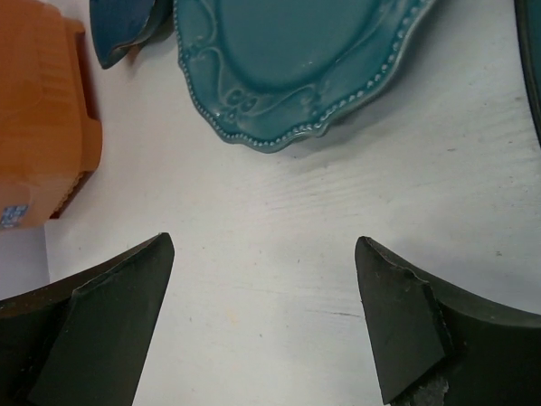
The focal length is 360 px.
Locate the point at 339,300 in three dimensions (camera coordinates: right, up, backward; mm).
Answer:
(37, -52, -189)

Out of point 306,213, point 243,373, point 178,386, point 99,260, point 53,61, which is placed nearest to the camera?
point 306,213

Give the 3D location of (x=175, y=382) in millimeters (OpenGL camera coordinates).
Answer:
(-92, -174, -341)

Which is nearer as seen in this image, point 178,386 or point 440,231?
point 440,231

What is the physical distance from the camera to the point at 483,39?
13.2cm

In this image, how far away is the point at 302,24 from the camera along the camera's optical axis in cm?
18.8

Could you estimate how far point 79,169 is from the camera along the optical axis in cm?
45.0

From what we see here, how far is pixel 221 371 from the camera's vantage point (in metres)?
0.279

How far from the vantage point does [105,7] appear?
340 mm

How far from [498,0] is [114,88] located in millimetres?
391

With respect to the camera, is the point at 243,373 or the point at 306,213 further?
the point at 243,373

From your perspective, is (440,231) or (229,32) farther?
(229,32)

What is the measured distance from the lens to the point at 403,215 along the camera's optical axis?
16.0 centimetres

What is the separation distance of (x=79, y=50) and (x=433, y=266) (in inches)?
20.86

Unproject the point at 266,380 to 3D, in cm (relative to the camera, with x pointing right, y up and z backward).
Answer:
(-0.3, -12.1, -23.8)

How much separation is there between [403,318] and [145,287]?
0.272ft

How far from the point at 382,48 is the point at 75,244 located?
1.908 feet

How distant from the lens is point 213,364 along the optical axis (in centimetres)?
28.6

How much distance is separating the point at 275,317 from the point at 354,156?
116mm

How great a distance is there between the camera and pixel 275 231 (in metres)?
0.224

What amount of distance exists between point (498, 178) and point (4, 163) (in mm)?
451

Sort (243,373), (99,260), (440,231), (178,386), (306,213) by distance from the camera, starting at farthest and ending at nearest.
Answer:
(99,260)
(178,386)
(243,373)
(306,213)
(440,231)

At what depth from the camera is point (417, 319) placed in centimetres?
8.6
